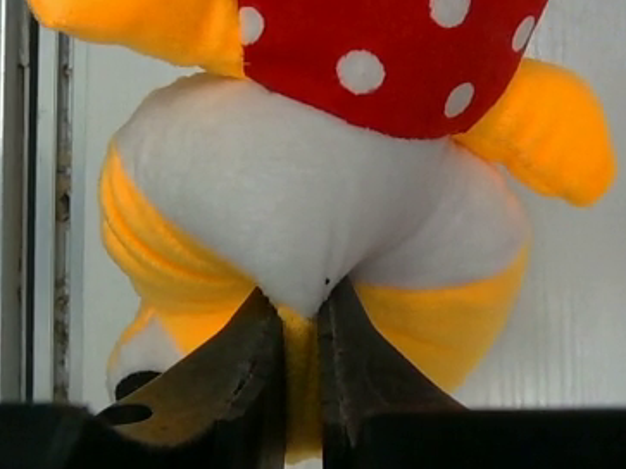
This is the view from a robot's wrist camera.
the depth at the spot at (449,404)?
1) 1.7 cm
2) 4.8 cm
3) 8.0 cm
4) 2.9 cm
3

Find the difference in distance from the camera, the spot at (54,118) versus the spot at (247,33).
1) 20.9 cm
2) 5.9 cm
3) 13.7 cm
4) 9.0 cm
1

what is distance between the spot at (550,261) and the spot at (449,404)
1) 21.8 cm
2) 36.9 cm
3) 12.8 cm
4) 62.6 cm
1

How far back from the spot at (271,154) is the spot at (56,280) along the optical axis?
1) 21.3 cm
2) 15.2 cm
1

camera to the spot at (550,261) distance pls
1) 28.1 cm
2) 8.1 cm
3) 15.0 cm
1

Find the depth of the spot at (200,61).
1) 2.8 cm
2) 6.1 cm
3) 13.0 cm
3

